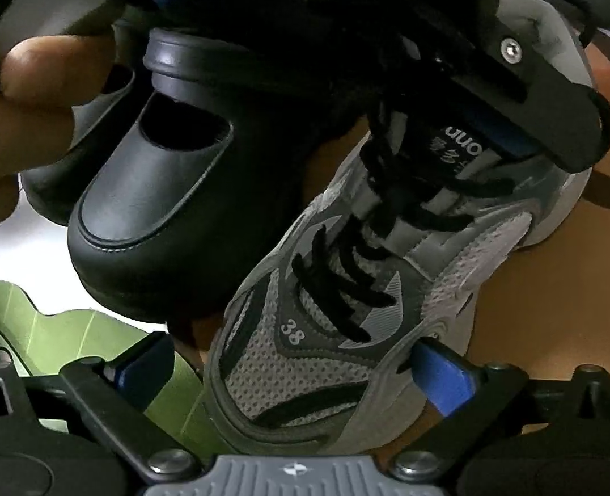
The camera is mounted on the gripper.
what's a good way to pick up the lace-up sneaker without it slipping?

grip it firmly by the sides

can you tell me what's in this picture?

a gripper is reaching over some footwear, with a grey mesh sneaker next to black slip-on shoes and something green at the lower left.

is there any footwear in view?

yes, there is

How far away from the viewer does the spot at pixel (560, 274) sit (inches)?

8.0 inches

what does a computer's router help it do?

connect to a network or the internet

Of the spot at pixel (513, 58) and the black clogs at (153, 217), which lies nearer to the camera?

The spot at pixel (513, 58)

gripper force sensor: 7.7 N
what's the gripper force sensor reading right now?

it's reading 7.7 N.

